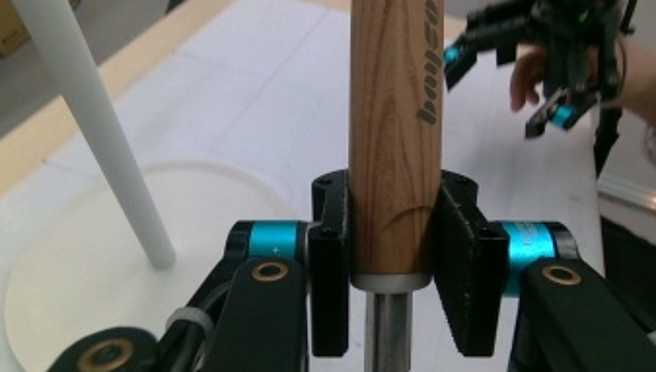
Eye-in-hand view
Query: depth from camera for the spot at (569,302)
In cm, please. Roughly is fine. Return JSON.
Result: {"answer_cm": 6}
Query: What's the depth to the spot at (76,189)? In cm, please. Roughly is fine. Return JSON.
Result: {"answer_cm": 38}
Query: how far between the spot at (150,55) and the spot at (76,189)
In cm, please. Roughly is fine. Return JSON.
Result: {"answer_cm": 23}
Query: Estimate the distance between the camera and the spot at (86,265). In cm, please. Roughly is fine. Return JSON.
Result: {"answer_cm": 32}
